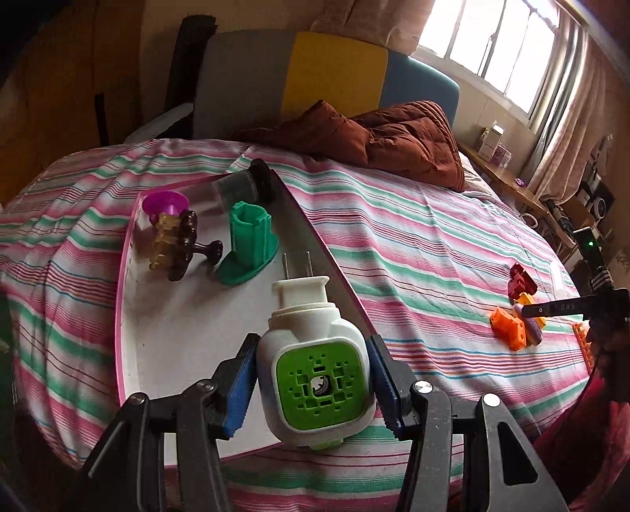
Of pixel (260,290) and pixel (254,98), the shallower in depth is pixel (260,290).
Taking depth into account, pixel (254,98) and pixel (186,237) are 0.887 m apart.
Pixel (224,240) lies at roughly 0.244 m from the camera.
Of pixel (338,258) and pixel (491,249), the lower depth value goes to pixel (338,258).
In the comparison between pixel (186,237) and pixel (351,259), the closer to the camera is pixel (186,237).
